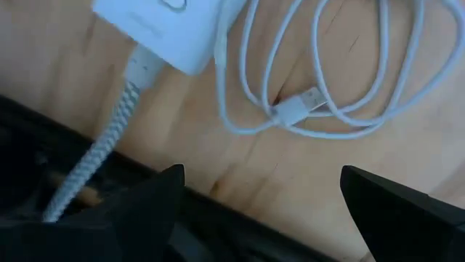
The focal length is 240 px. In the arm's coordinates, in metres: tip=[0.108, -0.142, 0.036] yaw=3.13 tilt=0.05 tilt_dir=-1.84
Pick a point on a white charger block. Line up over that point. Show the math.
White charger block: pixel (170, 25)
Where the gripper would land: (248, 136)
Gap right in the image ≈ -0.039 m
Gap up in the image ≈ 0.066 m
Image right, in the arm's axes = (cos(yaw), sin(yaw)) = (cos(3.13), sin(3.13)) = (-1.000, 0.012)
Image up, in the arm's axes = (-sin(yaw), cos(yaw)) = (-0.012, -1.000)
Move = gap right × image right + gap up × image up = -0.039 × (-1.000, 0.012) + 0.066 × (-0.012, -1.000) = (0.038, -0.066) m
New position = tip + move = (0.108, -0.142) + (0.038, -0.066) = (0.146, -0.208) m
Distance to move = √(0.038² + (-0.066)²) = 0.076 m
Already lined up (within 0.02 m)? 0.076 ≥ 0.02, so no
